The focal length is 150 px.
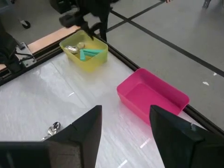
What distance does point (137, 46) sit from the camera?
6.498 feet

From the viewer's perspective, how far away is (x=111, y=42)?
2084 millimetres

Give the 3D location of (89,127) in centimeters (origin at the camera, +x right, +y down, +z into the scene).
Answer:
(-1.0, 2.0, 7.1)

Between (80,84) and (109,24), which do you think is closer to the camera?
(80,84)

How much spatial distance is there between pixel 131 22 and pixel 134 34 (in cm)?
32.2

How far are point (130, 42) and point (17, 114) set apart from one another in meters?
1.758

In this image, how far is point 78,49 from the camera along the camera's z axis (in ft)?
2.160

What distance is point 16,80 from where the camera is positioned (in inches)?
24.35

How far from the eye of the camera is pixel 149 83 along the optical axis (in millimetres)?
524

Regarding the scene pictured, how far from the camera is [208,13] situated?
7.465 ft

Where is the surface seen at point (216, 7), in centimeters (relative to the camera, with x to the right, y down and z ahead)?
(163.1, -118.9, 234.6)

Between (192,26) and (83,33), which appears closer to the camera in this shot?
(83,33)

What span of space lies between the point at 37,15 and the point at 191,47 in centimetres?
264.7

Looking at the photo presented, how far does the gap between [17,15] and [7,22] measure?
0.846ft

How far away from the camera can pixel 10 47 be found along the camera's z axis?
1.802 feet

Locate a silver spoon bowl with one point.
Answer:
(73, 48)

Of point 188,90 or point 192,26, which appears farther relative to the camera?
point 192,26

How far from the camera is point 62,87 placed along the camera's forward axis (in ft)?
1.894
